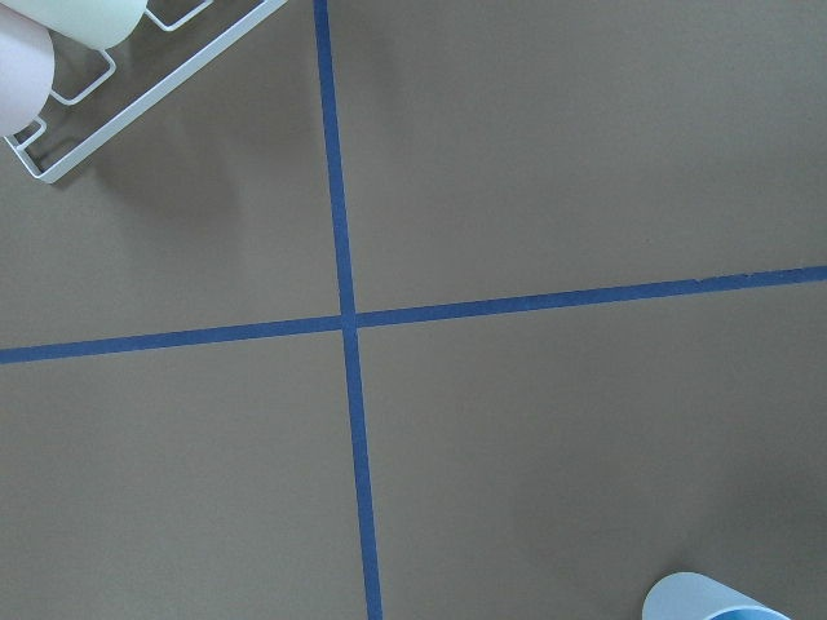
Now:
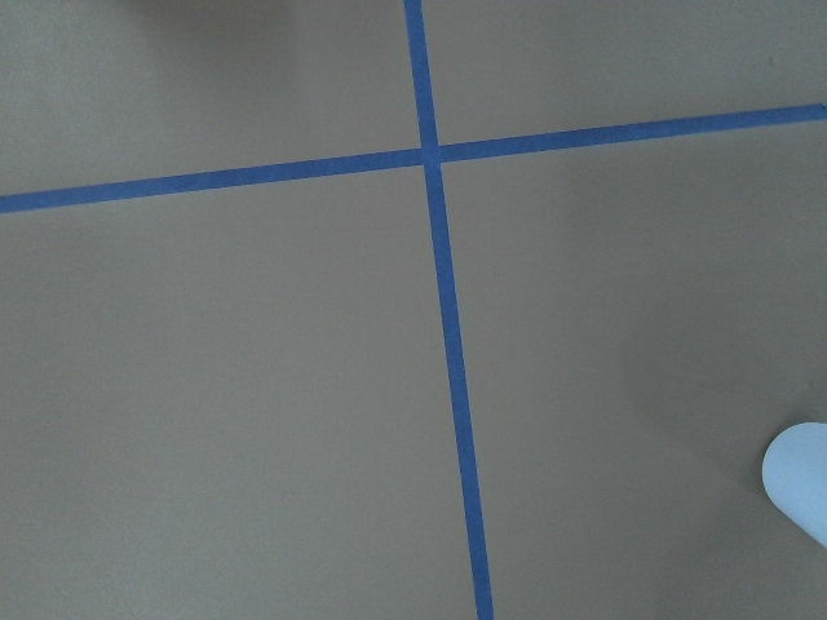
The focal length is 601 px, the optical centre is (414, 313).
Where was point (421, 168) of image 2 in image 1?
[340, 332]
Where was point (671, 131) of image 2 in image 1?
[557, 303]
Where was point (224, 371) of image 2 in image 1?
[169, 501]
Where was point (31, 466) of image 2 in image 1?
[9, 576]
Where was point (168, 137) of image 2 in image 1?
[135, 303]
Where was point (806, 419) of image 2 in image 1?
[683, 568]
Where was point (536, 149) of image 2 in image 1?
[439, 317]
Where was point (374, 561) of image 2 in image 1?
out of view
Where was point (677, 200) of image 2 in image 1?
[563, 364]
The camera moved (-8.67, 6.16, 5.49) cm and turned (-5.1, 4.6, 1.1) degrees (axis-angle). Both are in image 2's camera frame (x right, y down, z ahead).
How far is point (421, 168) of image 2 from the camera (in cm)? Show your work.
Match in image 1: (340, 332)
Lens distortion: small
Without the rotation = (340, 332) rotated by (5.1, -4.6, -1.1) degrees = (290, 280)
Parallax in x = 290 - 421 = -131 px
Pixels from centre = 290 - 414 = -124 px
Depth = (focal length × move right - pixels from centre × move ahead) / parallax = (601 × (-8.67) - (-124) × 5.49) / (-131) = (-5210.67 - (-680.76)) / (-131) = -4529.91 / (-131) = 34.6 cm
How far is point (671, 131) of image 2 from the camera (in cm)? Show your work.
Match in image 1: (557, 303)
Lens distortion: small
Without the rotation = (557, 303) rotated by (5.1, -4.6, -1.1) degrees = (507, 248)
Parallax in x = 507 - 671 = -164 px
Pixels from centre = 507 - 414 = 93 px
Depth = (focal length × move right - pixels from centre × move ahead) / parallax = (601 × (-8.67) - 93 × 5.49) / (-164) = (-5210.67 - 510.57) / (-164) = -5721.24 / (-164) = 34.9 cm
